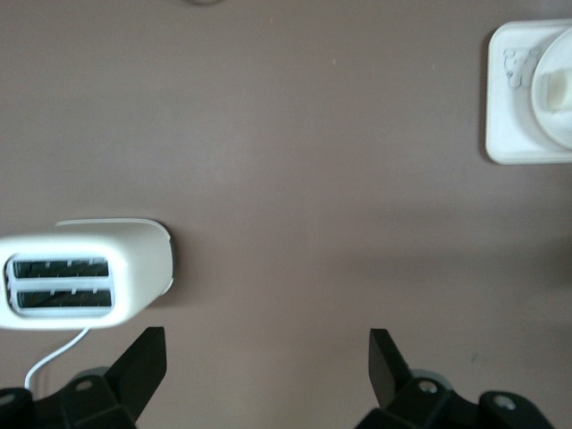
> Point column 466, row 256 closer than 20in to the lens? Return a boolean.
False
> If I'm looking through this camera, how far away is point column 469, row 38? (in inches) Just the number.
22.1
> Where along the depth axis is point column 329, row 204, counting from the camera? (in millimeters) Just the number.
595
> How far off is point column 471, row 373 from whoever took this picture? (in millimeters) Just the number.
623
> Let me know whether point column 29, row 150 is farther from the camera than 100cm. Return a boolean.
False
